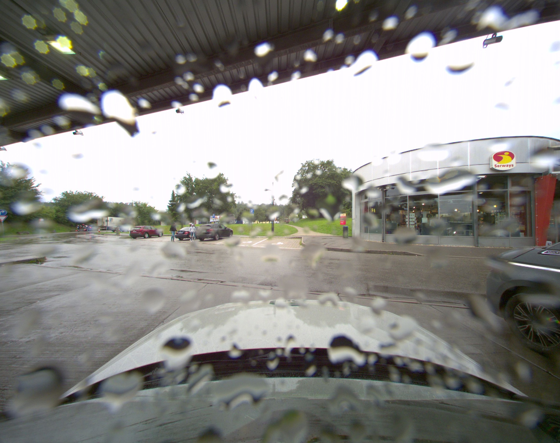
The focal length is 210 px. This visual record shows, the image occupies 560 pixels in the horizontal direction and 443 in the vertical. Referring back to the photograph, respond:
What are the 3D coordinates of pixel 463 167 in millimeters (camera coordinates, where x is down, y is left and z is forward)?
(-2703, -9276, 10818)

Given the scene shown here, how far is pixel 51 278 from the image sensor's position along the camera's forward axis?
590 cm

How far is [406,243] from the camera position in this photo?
12474mm

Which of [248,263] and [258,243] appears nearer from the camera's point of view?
[248,263]

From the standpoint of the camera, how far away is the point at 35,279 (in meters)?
5.93

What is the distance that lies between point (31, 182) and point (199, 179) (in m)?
31.2

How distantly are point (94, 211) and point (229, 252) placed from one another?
70715 millimetres

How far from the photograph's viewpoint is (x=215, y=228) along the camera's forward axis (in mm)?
20428

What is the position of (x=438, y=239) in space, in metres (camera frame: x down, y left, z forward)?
(1.03, -8.57, 11.60)

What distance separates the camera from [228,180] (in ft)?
183

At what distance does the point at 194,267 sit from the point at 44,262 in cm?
721

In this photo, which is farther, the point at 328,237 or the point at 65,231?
the point at 65,231

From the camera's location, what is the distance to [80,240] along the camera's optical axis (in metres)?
41.7

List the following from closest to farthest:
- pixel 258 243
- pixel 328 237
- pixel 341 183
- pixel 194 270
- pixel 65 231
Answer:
1. pixel 194 270
2. pixel 258 243
3. pixel 328 237
4. pixel 341 183
5. pixel 65 231

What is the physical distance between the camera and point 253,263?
784 cm

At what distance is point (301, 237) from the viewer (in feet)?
62.0

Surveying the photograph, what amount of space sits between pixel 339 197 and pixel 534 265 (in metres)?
47.3

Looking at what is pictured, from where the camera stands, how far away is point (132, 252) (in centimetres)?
1140

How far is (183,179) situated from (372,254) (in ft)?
188

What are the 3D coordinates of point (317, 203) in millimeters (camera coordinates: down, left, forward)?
(-3586, -7403, 46271)

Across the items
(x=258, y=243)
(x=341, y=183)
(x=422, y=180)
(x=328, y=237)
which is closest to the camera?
(x=422, y=180)

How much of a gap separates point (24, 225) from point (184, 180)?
3128cm

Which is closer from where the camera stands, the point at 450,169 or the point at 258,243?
the point at 450,169
